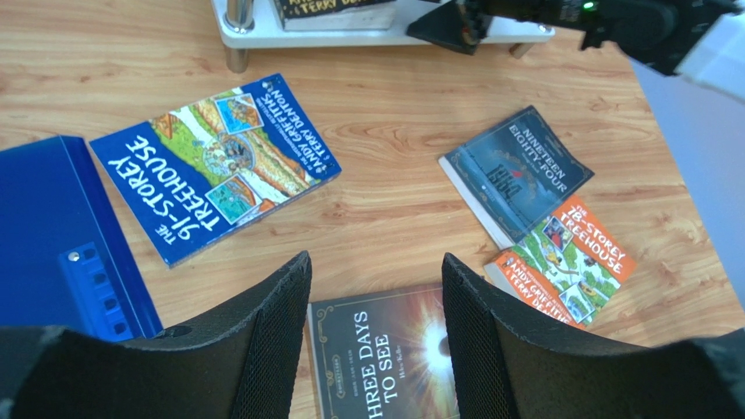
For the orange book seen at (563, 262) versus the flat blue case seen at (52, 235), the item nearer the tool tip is the flat blue case.
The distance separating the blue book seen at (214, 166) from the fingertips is 279 mm.
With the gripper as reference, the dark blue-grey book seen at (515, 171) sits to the right.
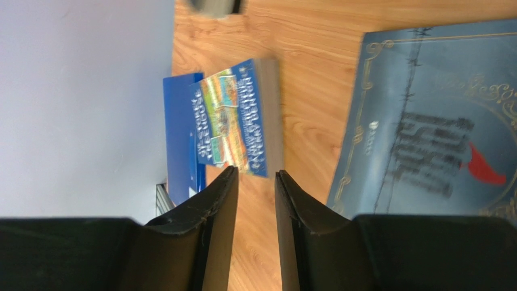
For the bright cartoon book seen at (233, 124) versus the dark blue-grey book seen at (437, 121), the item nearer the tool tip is the dark blue-grey book.
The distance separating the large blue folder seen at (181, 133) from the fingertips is 434 mm.
